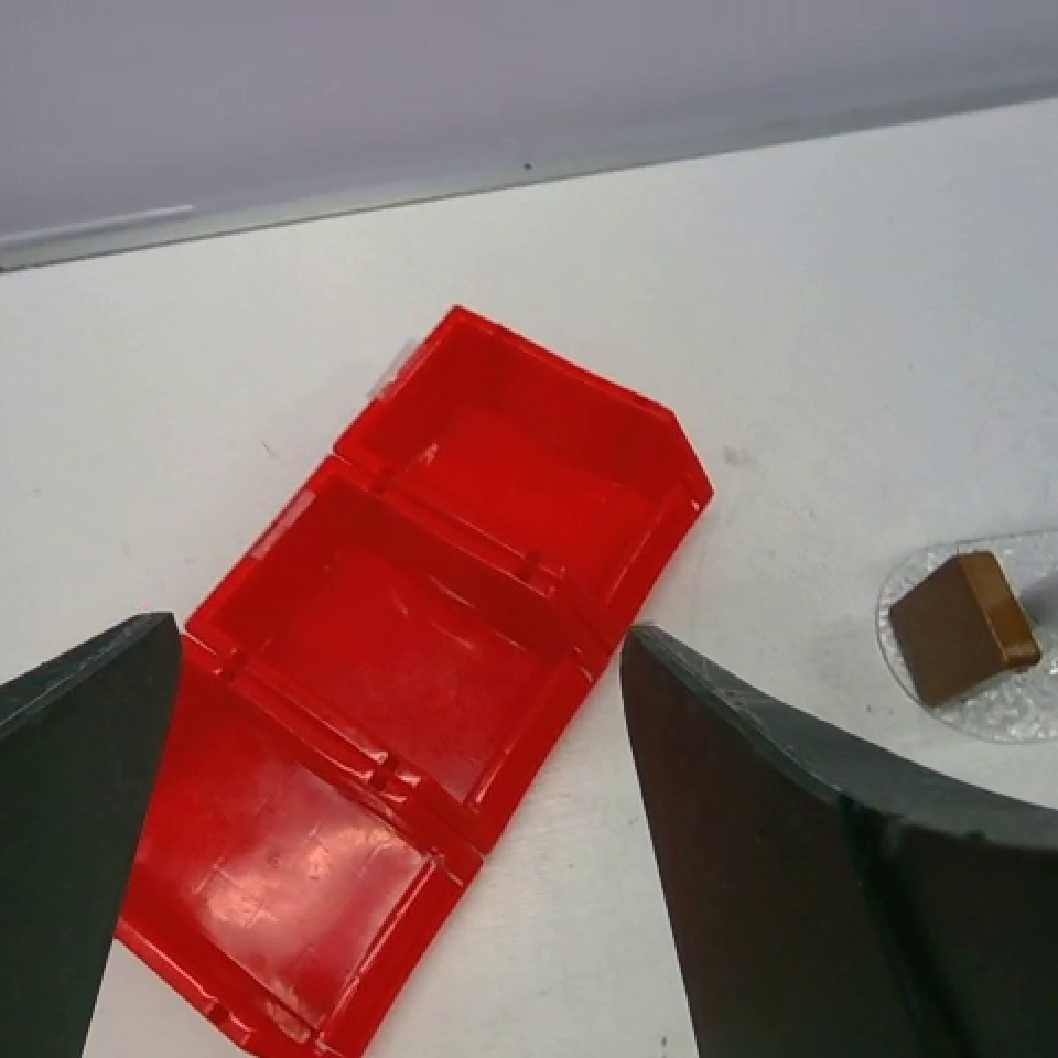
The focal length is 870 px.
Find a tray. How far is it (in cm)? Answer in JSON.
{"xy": [397, 651], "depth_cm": 48.9}
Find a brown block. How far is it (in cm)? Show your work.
Location: (962, 627)
Edges: (937, 571), (984, 683)
Apparent size = √((984 - 937)² + (683 - 571)²) = 121 px
Actual size ≈ 5.7 cm
Distance from the camera = focal length × actual size / apparent size = 870 × 5.7 / 121 = 41.0 cm
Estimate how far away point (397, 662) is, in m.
0.49
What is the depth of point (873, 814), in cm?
6.9
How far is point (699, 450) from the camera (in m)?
0.54
